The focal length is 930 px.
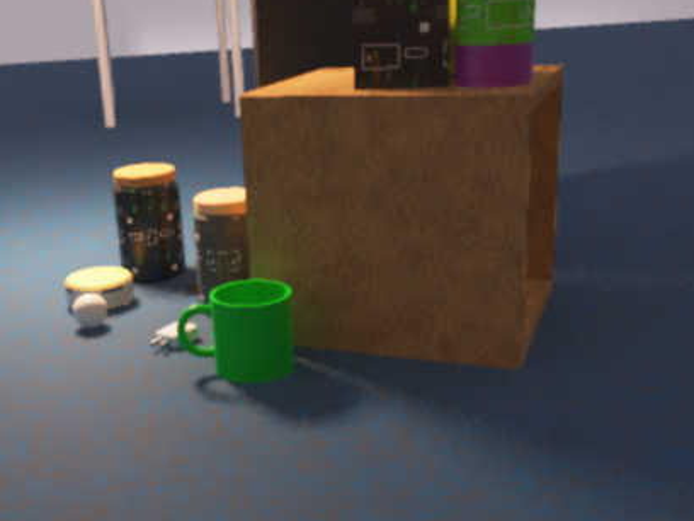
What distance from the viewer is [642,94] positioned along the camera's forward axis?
2816mm

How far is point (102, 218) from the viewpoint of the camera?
1.59 meters

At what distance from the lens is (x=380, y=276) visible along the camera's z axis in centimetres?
95.4

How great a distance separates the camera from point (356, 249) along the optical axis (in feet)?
3.13

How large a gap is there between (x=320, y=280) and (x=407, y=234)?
0.356 feet

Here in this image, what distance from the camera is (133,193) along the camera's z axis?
1.19 metres

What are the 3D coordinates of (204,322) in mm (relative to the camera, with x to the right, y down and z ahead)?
(-168, 73, 1085)

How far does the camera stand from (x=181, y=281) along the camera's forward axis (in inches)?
48.76

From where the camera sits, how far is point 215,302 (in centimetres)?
90.9

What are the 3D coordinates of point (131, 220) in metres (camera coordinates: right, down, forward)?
(-0.283, -0.053, 1.207)

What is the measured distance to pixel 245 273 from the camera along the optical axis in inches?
42.57

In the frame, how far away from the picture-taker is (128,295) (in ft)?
3.76

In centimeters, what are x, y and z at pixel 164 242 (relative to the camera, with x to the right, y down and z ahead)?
(-24.3, -2.4, 122.2)

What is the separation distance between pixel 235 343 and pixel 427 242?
0.701 ft
